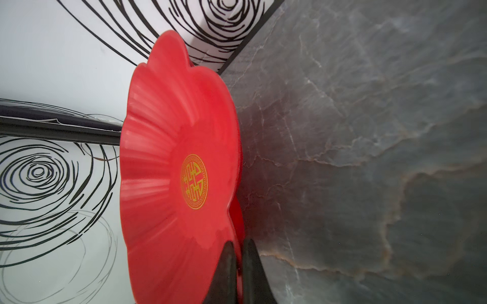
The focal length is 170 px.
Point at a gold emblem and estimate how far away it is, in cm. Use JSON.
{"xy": [193, 170], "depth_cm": 18.9}
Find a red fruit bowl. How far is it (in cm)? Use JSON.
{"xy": [181, 148], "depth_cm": 20.0}
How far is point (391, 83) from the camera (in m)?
0.07
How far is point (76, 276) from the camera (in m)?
0.39
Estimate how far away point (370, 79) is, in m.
0.08
